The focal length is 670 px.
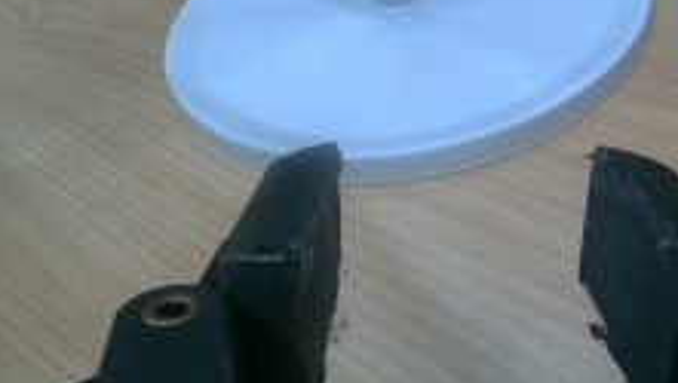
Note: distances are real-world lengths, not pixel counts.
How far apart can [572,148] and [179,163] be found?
14.3 cm

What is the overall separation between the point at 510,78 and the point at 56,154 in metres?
0.182

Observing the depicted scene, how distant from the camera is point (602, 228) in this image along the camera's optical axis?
0.315 ft

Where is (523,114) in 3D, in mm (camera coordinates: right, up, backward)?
(61, 25, -214)

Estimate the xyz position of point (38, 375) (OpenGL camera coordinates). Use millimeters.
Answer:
(-87, -53, -203)

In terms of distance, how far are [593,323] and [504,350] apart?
24 millimetres

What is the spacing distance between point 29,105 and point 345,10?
5.85 inches

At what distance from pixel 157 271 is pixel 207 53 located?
4.23 inches

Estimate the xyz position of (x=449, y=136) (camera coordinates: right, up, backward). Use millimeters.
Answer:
(36, 18, -215)

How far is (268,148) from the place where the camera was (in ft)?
0.764

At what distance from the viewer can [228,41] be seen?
0.290 metres

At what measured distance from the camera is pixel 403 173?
21.9 cm

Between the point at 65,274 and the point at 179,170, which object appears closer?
the point at 65,274

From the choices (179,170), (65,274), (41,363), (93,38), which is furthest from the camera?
(93,38)

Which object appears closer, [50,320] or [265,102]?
[50,320]

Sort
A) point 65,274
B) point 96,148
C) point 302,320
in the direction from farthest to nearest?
point 96,148 → point 65,274 → point 302,320

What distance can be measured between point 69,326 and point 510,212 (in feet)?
0.460

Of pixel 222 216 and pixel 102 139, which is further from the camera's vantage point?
pixel 102 139

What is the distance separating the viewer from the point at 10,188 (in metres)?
0.269

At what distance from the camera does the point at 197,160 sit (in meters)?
0.254

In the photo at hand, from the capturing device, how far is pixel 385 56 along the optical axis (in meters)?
0.257

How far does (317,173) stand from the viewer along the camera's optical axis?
0.322 ft

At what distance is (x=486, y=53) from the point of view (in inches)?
9.59
